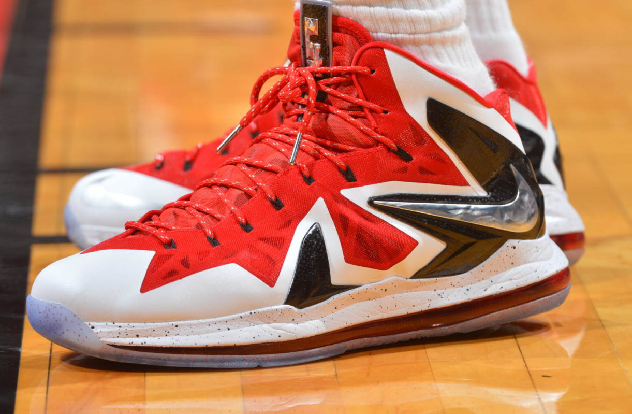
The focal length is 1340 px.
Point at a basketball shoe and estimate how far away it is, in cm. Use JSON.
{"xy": [323, 225], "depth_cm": 82.7}
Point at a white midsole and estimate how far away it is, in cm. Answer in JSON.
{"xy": [348, 304], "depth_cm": 84.1}
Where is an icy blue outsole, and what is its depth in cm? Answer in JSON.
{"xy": [91, 345], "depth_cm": 81.7}
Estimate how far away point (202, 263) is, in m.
0.819
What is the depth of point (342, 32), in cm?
82.9
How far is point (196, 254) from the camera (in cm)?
82.0
